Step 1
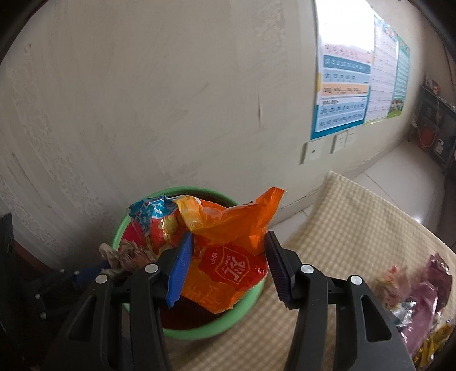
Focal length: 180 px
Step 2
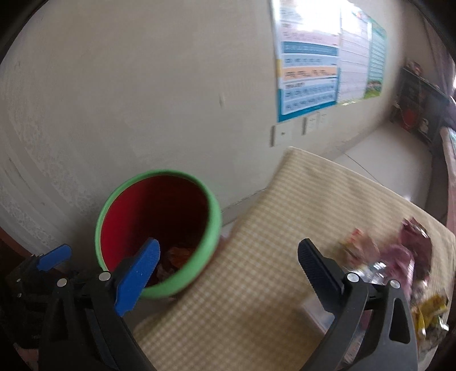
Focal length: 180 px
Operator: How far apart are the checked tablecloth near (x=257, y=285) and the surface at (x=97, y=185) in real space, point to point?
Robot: About 45.0cm
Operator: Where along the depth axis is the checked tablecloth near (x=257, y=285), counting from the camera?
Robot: About 20.5cm
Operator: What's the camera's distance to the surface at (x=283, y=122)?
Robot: About 56.7cm
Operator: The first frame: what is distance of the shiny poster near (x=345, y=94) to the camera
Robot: About 43.2cm
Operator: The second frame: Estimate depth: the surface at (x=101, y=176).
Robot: About 37.0cm
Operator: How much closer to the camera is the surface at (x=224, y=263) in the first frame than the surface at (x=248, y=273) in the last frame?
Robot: 10.4cm
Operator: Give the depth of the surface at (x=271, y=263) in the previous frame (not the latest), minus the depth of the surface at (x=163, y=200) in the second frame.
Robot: -28.8cm
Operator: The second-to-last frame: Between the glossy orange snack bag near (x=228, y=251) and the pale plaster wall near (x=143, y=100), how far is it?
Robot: About 30.0cm
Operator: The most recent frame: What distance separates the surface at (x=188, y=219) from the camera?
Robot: About 41.7cm
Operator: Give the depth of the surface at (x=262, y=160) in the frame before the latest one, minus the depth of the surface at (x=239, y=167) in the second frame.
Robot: -12.5cm
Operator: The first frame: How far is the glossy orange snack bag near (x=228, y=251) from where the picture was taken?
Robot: About 11.2cm
